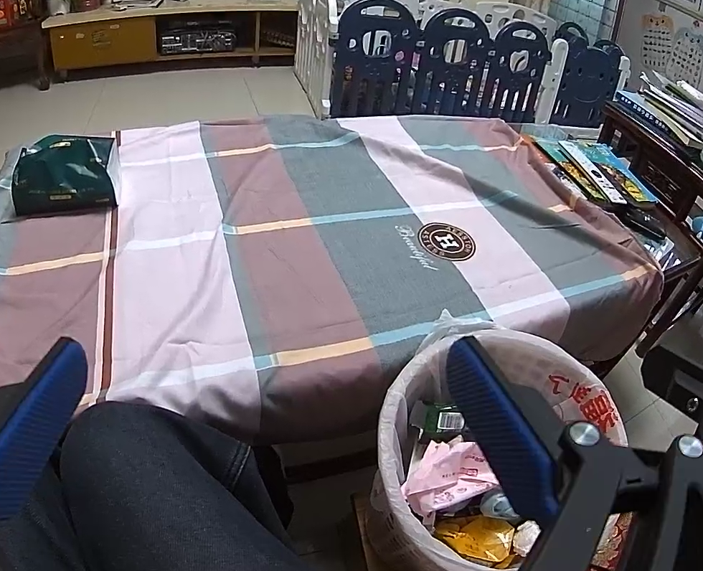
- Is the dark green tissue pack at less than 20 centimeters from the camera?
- No.
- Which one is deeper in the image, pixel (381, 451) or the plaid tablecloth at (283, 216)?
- The plaid tablecloth at (283, 216).
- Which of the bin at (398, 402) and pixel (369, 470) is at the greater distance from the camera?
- Pixel (369, 470).
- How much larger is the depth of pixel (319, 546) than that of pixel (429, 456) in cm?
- About 28.9 centimeters.
